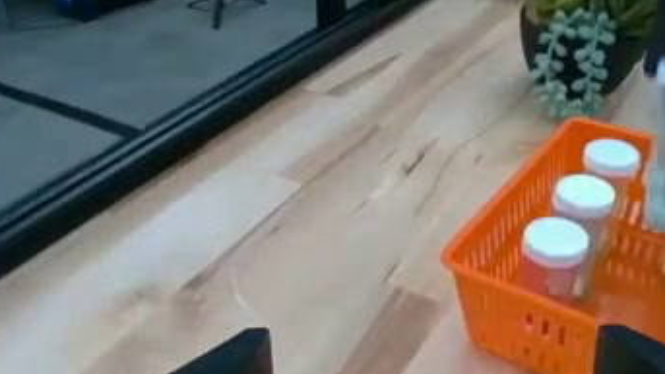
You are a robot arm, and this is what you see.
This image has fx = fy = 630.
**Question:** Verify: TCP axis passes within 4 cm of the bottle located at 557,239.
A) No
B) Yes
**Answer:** A

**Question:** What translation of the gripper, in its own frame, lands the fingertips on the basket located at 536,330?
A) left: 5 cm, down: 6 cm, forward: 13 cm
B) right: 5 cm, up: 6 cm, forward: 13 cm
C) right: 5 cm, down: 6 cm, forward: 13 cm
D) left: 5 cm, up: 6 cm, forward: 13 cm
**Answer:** C

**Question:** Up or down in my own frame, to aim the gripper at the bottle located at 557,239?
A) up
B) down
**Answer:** B

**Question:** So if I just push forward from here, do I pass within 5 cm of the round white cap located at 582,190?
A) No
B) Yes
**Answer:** A

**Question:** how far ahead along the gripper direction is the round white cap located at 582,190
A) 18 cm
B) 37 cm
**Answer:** A

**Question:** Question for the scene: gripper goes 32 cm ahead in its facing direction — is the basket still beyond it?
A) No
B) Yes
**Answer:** A

